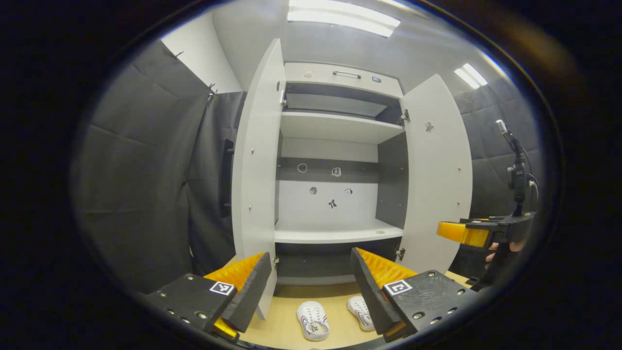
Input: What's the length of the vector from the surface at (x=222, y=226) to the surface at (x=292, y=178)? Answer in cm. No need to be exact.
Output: Approximately 58 cm
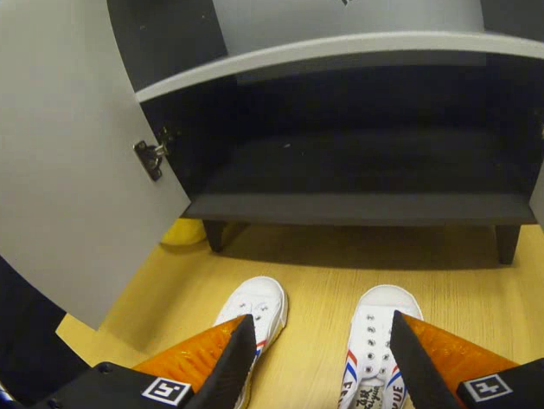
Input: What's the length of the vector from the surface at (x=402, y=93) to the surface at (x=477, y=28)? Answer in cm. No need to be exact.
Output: Approximately 21 cm
